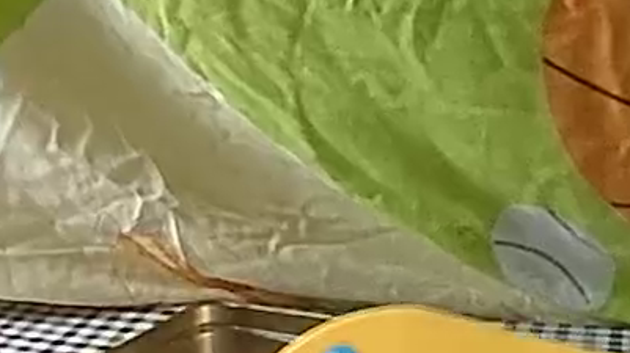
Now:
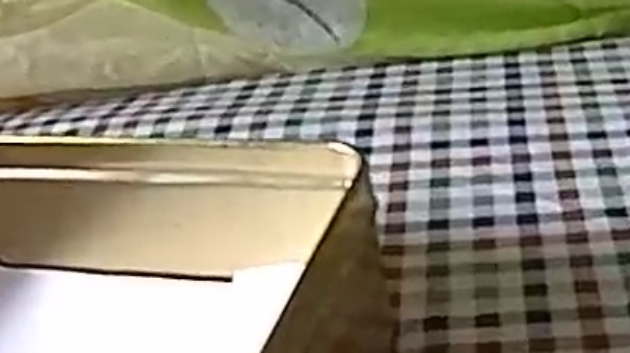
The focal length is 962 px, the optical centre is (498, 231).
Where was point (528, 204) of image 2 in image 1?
out of view
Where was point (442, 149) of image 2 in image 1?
out of view
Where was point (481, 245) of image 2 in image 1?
out of view
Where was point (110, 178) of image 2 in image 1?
out of view
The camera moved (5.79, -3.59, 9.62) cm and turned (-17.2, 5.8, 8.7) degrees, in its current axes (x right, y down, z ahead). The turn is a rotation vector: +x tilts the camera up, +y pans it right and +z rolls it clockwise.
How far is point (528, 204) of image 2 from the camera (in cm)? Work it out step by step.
In image 1: out of view, so can't triangulate
Estimated depth ≈ 30.6 cm
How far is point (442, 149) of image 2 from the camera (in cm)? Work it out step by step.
In image 1: out of view, so can't triangulate
Estimated depth ≈ 33.8 cm
